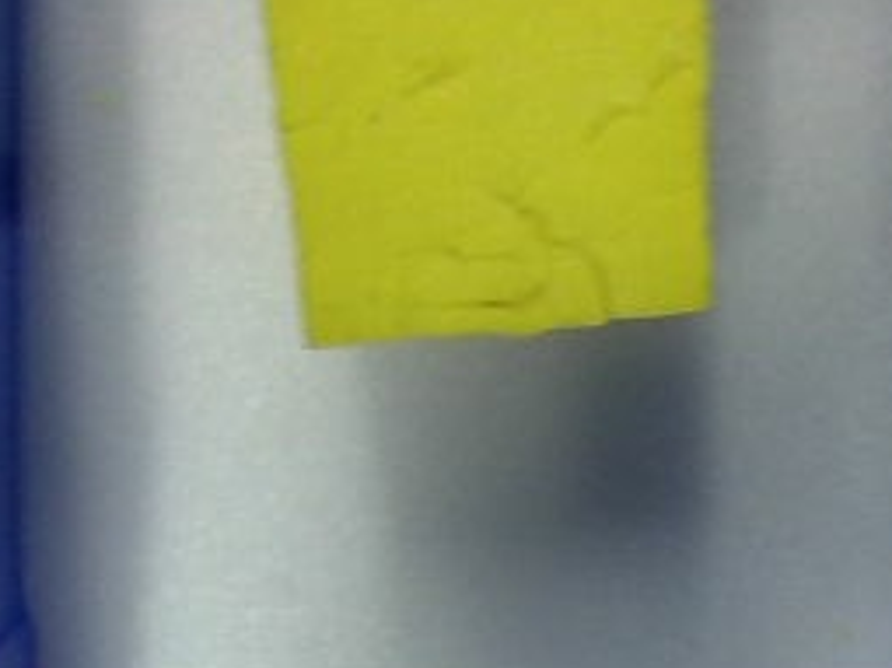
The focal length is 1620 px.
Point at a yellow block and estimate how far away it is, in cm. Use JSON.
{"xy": [494, 43], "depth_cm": 23.1}
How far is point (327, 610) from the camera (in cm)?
30.3
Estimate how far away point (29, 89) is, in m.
0.28
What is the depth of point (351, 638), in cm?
30.4
